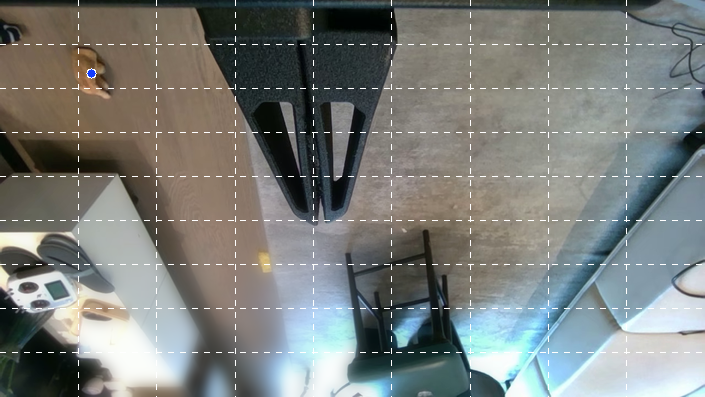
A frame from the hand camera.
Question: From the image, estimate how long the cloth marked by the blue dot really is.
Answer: 14.0 cm.

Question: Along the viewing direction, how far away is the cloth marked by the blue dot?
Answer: 107.5 cm.

